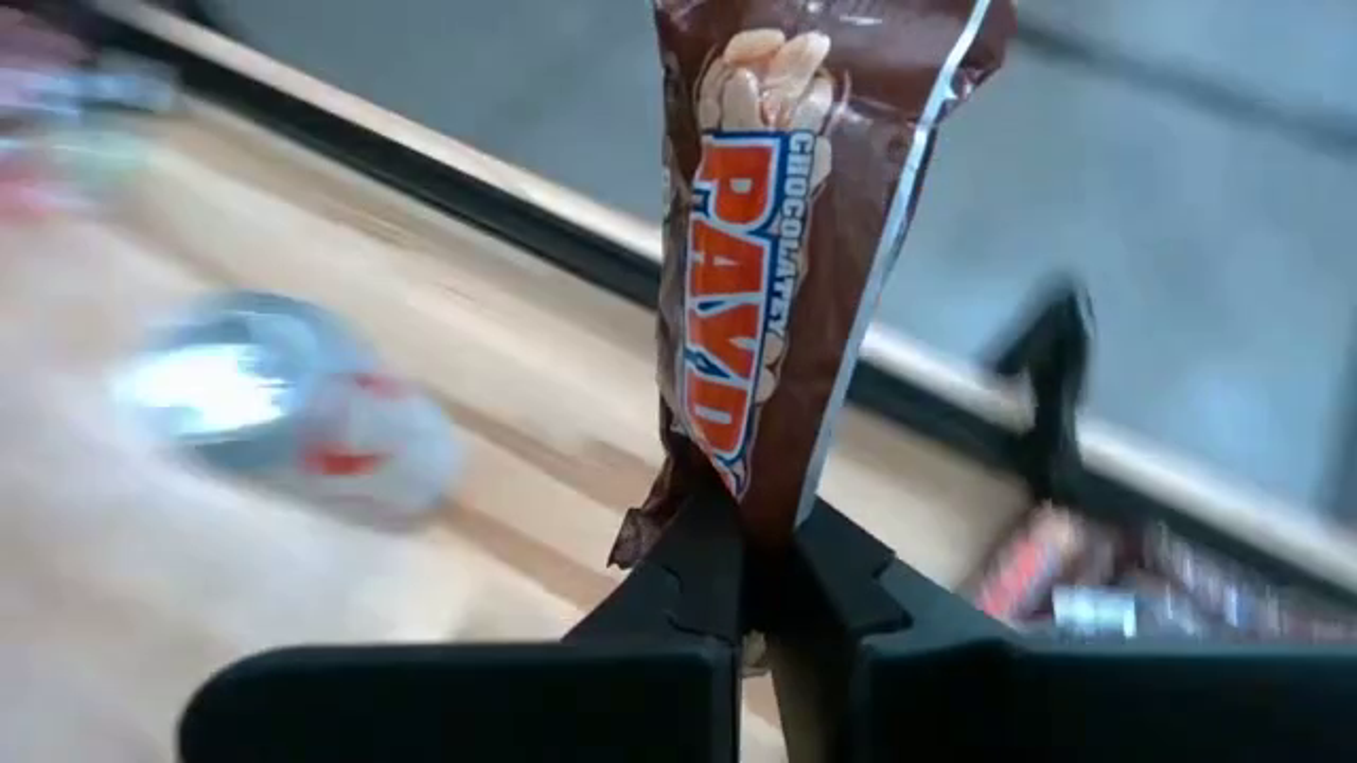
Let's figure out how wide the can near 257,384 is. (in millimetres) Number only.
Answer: 61
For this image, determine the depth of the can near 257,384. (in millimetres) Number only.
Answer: 216
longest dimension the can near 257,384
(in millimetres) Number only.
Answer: 124
